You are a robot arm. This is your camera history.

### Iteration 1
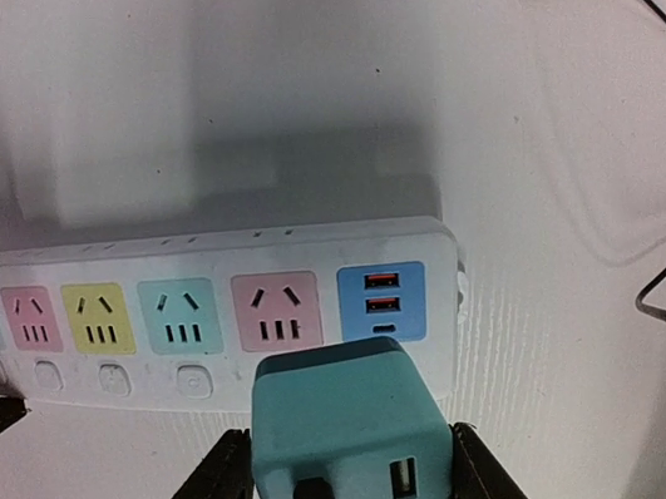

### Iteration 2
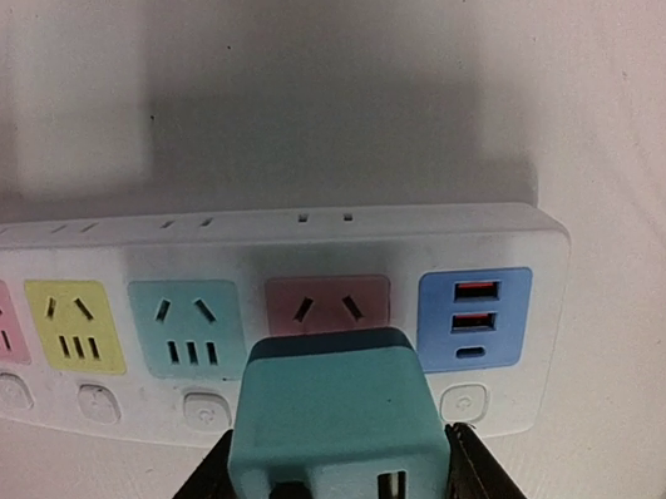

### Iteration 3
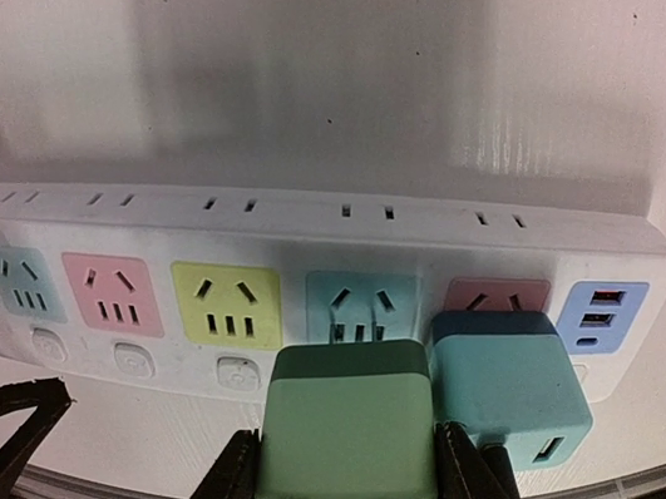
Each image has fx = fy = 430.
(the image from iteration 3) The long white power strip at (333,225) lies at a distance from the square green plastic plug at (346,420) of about 5.5 cm.
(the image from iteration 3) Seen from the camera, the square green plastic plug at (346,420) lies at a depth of 9.3 cm.
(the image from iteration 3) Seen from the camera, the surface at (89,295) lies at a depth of 13.3 cm.
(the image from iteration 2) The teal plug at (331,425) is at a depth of 7.5 cm.
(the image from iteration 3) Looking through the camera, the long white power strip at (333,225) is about 12.3 cm away.
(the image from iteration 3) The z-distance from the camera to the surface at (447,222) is 12.8 cm.
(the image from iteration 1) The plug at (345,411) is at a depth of 8.3 cm.
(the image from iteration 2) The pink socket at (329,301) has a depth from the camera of 11.9 cm.
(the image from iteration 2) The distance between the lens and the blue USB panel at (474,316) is 12.5 cm.
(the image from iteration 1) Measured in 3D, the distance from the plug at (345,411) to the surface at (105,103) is 18.0 cm.
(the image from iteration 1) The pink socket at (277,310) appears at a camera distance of 17.1 cm.
